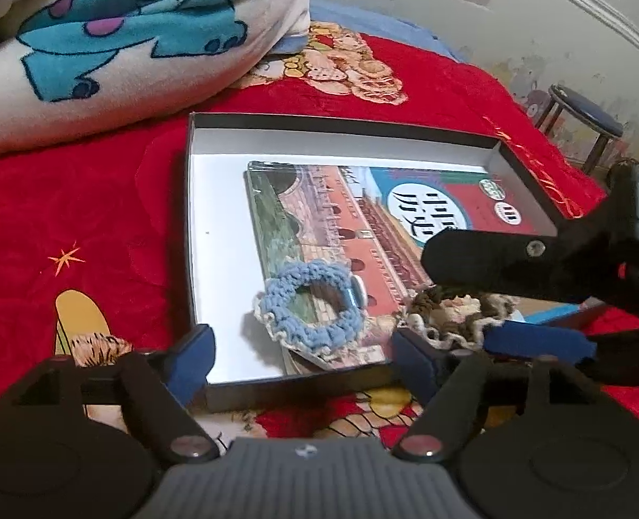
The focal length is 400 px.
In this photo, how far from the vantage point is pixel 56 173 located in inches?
10.21

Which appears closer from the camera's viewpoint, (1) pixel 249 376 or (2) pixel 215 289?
(1) pixel 249 376

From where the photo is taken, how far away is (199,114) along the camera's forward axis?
0.926 ft

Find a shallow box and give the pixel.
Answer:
(192, 239)

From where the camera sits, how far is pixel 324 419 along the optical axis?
0.197 metres

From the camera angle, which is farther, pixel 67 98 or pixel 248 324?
pixel 67 98

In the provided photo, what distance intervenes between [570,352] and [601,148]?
1.311 meters

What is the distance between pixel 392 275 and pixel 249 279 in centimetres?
9.7

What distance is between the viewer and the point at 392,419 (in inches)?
8.05

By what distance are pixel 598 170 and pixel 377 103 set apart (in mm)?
2019

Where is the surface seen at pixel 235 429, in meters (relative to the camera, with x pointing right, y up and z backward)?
(-0.042, -0.087, -0.185)

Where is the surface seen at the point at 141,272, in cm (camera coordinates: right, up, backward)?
(-11.0, -0.9, -22.7)

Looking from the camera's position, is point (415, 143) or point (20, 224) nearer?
point (20, 224)

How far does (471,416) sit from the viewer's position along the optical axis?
0.072 metres

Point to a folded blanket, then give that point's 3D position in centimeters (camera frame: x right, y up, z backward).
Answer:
(74, 23), at (-20.6, 19.7, -24.0)

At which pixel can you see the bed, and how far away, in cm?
[48, 229], 22.5 cm

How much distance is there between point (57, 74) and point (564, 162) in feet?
2.201

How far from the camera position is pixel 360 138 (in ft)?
1.110

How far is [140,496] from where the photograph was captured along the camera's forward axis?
0.150ft

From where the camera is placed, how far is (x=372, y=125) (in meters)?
0.337
